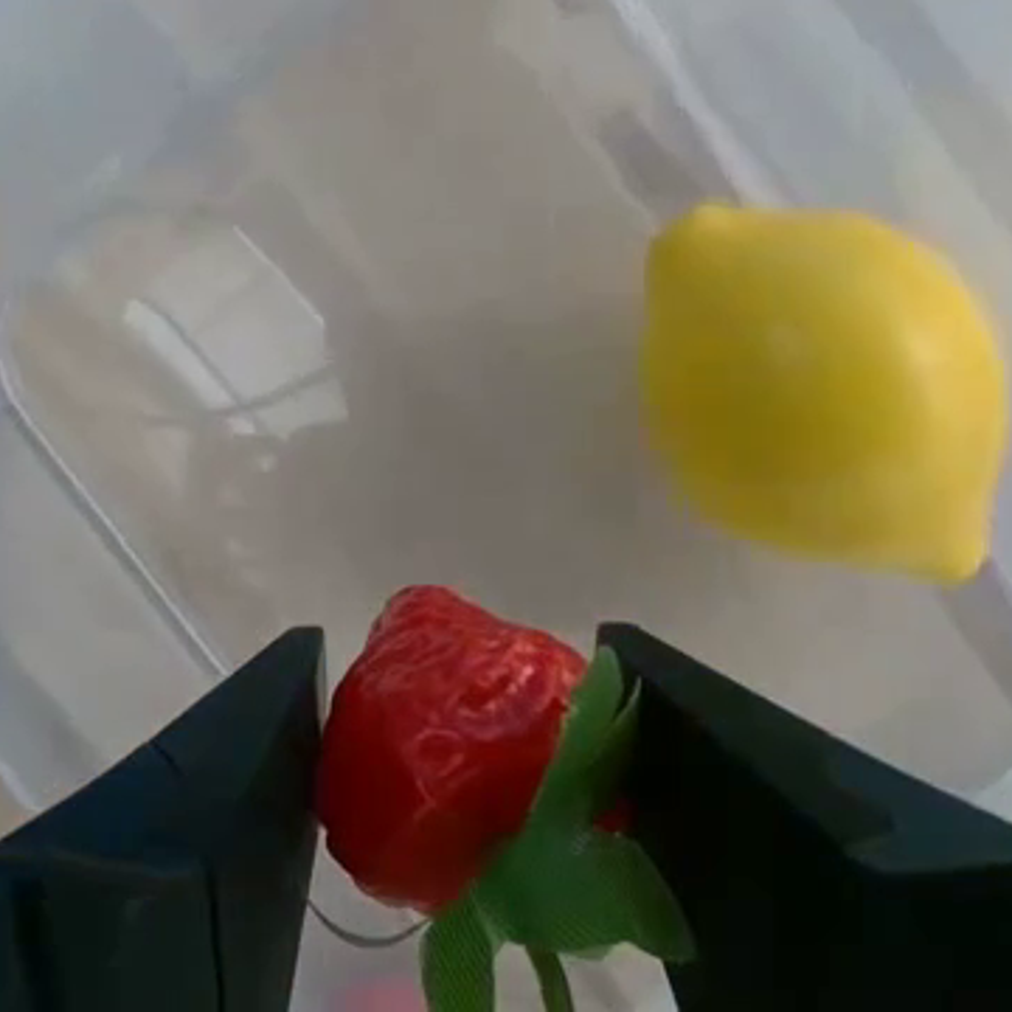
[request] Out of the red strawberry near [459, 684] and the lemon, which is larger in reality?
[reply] lemon
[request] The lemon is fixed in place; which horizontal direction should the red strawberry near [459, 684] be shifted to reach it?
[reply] right
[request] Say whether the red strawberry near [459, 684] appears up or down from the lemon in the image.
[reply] down
